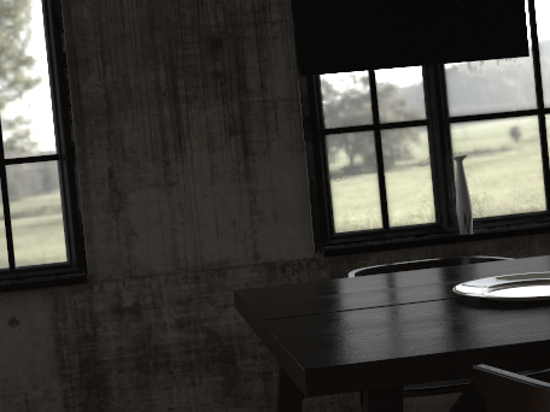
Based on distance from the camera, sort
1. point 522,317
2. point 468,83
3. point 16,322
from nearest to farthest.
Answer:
1. point 522,317
2. point 16,322
3. point 468,83

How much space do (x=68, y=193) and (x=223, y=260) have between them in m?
0.85

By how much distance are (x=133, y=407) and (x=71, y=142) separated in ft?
4.44

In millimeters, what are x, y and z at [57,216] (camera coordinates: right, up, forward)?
(-1093, -51, 5346)

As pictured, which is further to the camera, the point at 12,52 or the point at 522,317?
the point at 12,52

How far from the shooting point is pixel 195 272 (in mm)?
5354

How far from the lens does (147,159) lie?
530 centimetres

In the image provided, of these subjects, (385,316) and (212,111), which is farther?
(212,111)

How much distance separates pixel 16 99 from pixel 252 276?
148 centimetres

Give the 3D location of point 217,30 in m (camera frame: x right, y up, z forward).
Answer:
(-0.29, 0.88, 5.32)

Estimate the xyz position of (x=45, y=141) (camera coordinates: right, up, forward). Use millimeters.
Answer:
(-1150, 323, 5320)

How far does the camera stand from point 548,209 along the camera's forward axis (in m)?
5.70

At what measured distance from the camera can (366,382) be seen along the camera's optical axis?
2.59m

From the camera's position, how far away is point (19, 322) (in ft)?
17.2

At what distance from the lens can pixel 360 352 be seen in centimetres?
271

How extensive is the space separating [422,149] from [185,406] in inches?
70.7

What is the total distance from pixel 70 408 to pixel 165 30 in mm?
1932

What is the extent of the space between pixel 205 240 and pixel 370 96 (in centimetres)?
114

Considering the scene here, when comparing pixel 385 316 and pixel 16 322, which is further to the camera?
pixel 16 322

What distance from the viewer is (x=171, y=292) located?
534 cm

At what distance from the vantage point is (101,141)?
526 cm

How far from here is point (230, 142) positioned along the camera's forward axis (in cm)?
535

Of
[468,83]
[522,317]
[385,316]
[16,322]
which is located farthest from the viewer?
[468,83]
